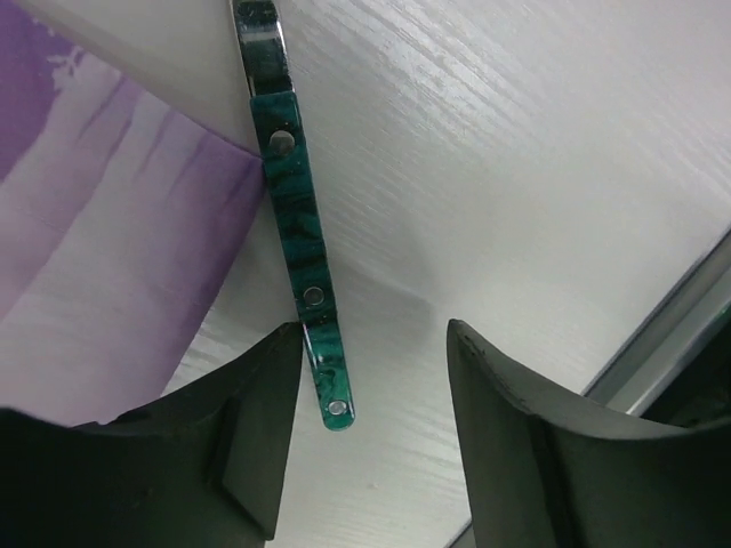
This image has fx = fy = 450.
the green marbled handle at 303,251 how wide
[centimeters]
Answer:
approximately 1.2 centimeters
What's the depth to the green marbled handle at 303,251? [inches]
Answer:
approximately 5.2 inches
